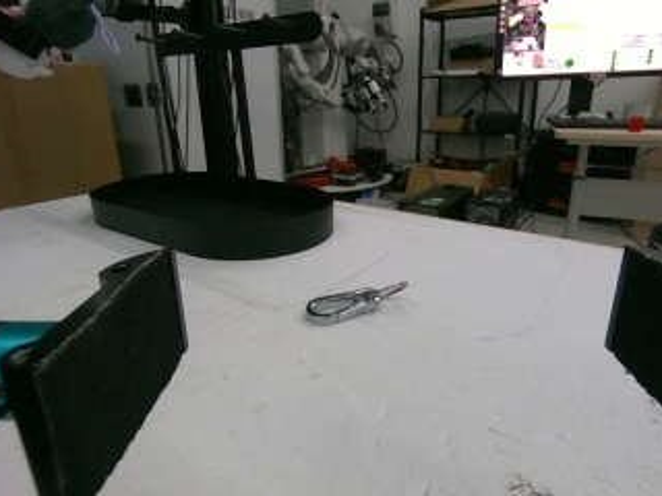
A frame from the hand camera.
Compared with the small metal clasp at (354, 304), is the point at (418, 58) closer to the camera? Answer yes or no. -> No.
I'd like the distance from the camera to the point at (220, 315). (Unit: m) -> 0.287 m.
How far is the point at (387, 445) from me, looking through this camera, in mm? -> 179 mm.
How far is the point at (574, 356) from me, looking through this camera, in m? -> 0.231 m.
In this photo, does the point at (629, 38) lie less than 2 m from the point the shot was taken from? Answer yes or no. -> Yes.
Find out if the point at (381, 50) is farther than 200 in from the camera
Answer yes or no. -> No.
